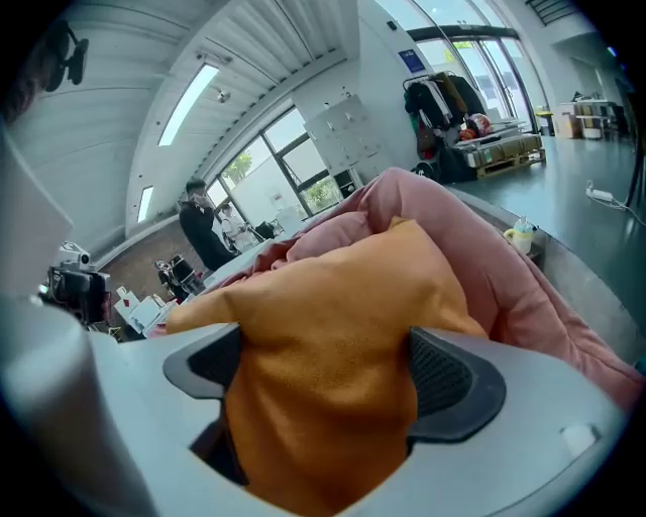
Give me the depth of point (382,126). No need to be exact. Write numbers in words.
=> one hundred eighty-nine centimetres
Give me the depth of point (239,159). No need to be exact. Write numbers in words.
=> three hundred two centimetres
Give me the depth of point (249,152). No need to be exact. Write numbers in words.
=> two hundred ninety-one centimetres
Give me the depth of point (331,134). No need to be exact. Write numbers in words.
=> one hundred eighty-seven centimetres
